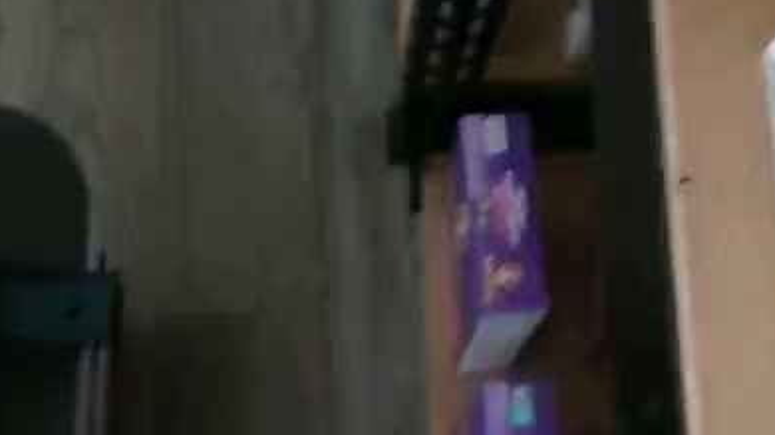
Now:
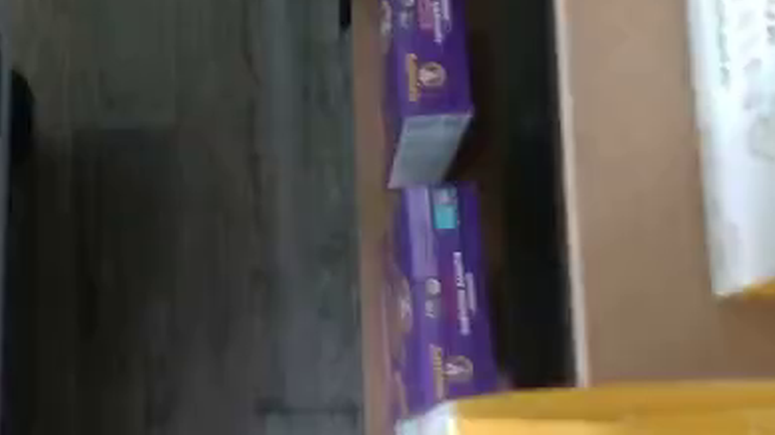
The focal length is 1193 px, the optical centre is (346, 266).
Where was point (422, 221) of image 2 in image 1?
[500, 419]
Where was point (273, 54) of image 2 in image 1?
[345, 241]
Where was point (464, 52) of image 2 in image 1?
[538, 257]
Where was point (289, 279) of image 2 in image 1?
out of view
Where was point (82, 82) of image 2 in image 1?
[164, 269]
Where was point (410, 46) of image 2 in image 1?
[487, 247]
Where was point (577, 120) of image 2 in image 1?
[704, 423]
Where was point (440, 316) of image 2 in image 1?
out of view
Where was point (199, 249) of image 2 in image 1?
[274, 430]
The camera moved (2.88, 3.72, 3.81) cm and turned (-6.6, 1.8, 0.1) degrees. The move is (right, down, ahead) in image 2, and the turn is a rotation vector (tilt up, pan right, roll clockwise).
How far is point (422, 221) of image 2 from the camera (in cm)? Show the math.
Same point in image 1: (500, 419)
Lens distortion: small
Without the rotation = (500, 419) rotated by (6.6, -1.8, -0.1) degrees = (461, 280)
Shift in y = 280 - 221 = 59 px
Pixels from centre = 280 - 266 = 14 px
Depth = (focal length * move down - pixels from centre * move ahead) / shift = (1193 * 3.72 - 14 * 3.81) / 59 = (4437.96 - 53.34) / 59 = 4384.62 / 59 = 74.3 cm
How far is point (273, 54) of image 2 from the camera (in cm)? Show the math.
Same point in image 1: (345, 241)
Lens distortion: small
Without the rotation = (345, 241) rotated by (6.6, -1.8, -0.1) degrees = (307, 103)
Shift in y = 103 - 54 = 49 px
Pixels from centre = 103 - 266 = -163 px
Depth = (focal length * move down - pixels from centre * move ahead) / shift = (1193 * 3.72 - (-163) * 3.81) / 49 = (4437.96 - (-621.03)) / 49 = 5058.99 / 49 = 103.2 cm
